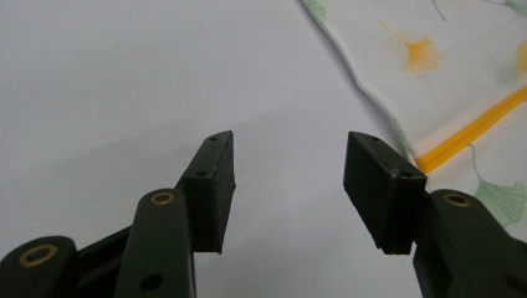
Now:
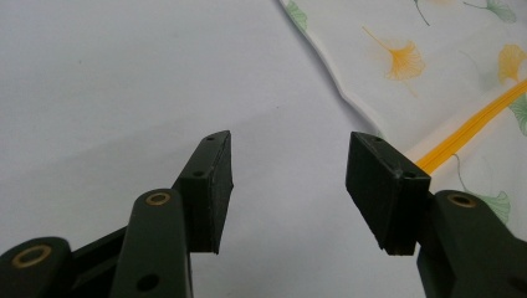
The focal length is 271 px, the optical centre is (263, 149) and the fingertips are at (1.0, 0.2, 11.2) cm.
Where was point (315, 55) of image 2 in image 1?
[332, 47]
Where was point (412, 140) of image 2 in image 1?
[428, 129]
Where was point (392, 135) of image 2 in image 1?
[407, 124]
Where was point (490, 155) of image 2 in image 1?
[506, 147]
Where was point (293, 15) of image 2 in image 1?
[312, 9]
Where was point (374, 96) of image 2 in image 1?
[390, 86]
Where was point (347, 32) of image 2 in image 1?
[364, 26]
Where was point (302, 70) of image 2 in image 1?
[320, 61]
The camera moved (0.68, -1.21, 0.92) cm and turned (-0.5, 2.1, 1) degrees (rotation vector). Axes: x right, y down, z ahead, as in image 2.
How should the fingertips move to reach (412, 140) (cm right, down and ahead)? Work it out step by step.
Match in image 1: (428, 129)
Lens distortion: small
Without the rotation = (428, 129) rotated by (0.5, -2.1, -1) degrees = (414, 124)
Parallax in y = 124 − 140 = -16 px
Pixels from centre = 124 − 149 = -25 px
Depth = (focal length × move down − pixels from centre × move ahead) ÷ parallax = (271 × (-1.21) − (-25) × 0.92) ÷ (-16) = (-327.91 − (-23)) ÷ (-16) = -304.91 ÷ (-16) = 19.1 cm
Right of the camera = (x − centre x) × depth ÷ focal length = (412 − 263) × 19.1 ÷ 271 = 10.5 cm
Down from the camera = (y − centre y) × depth ÷ focal length = (140 − 149) × 19.1 ÷ 271 = -0.6 cm
Offset = (right, down, depth) − fingertips = (10.5, -0.6, 19.1) − (1.0, 0.2, 11.2) = (9.5, -0.8, 7.9) cm
Is that point where the fingertips would close? no
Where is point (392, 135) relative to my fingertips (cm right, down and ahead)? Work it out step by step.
Match in image 1: (407, 124)
Lens distortion: small
Without the rotation = (407, 124) rotated by (0.5, -2.1, -1) degrees = (394, 120)
Parallax in y = 120 − 135 = -15 px
Pixels from centre = 120 − 149 = -29 px
Depth = (focal length × move down − pixels from centre × move ahead) ÷ parallax = (271 × (-1.21) − (-29) × 0.92) ÷ (-15) = (-327.91 − (-26.68)) ÷ (-15) = -301.23 ÷ (-15) = 20.1 cm
Right of the camera = (x − centre x) × depth ÷ focal length = (392 − 263) × 20.1 ÷ 271 = 9.6 cm
Down from the camera = (y − centre y) × depth ÷ focal length = (135 − 149) × 20.1 ÷ 271 = -1.0 cm
Offset = (right, down, depth) − fingertips = (9.6, -1.0, 20.1) − (1.0, 0.2, 11.2) = (8.6, -1.2, 8.9) cm
Is that point where the fingertips would close? no
